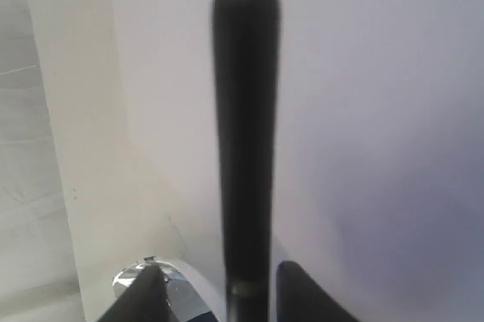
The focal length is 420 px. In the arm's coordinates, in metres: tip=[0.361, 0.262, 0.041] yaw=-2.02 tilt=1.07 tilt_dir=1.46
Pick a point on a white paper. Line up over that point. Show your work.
White paper: at (365, 127)
Where the gripper would land: (320, 254)
Offset right in the picture ≈ 0.003 m
Offset up in the picture ≈ 0.048 m
Picture right, in the arm's axes = (cos(yaw), sin(yaw)) = (cos(-2.02), sin(-2.02)) = (-0.434, -0.901)
Picture up, in the arm's axes = (-sin(yaw), cos(yaw)) = (0.901, -0.434)
Move = offset right * picture right + offset up * picture up = 0.003 * (-0.434, -0.901) + 0.048 * (0.901, -0.434) = (0.042, -0.024) m
New position = tip + move = (0.361, 0.262) + (0.042, -0.024) = (0.403, 0.238) m
Distance to move = sqrt(0.042^2 + (-0.024)^2) = 0.048 m
Lined up already (within 0.02 m)? 0.048 >= 0.02, so no
